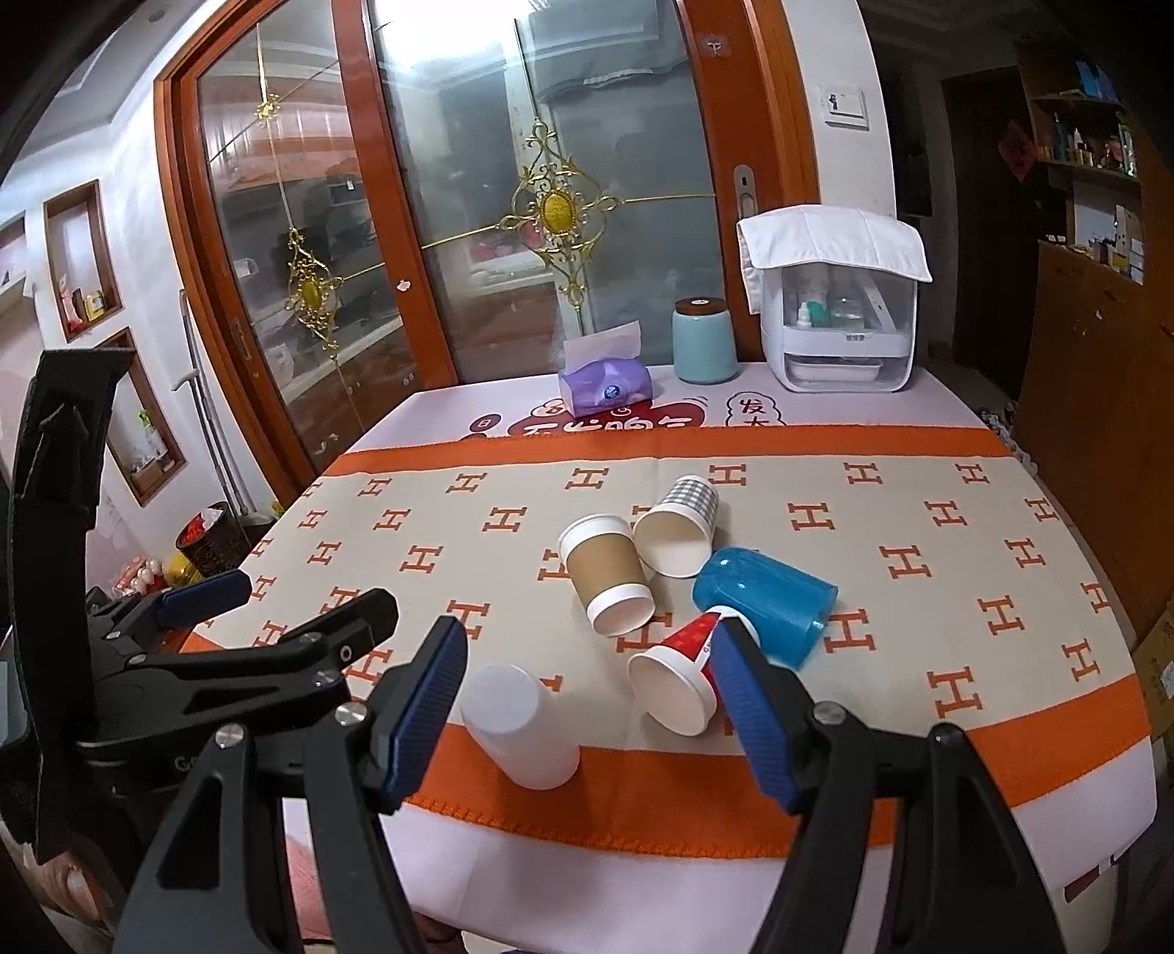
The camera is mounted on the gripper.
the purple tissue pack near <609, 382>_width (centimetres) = 8.3
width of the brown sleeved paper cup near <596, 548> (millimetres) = 57
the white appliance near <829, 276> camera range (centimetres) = 54.9
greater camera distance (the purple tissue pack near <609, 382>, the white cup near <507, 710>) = purple tissue pack
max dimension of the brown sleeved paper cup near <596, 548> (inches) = 4.0
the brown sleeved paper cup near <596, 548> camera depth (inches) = 14.4
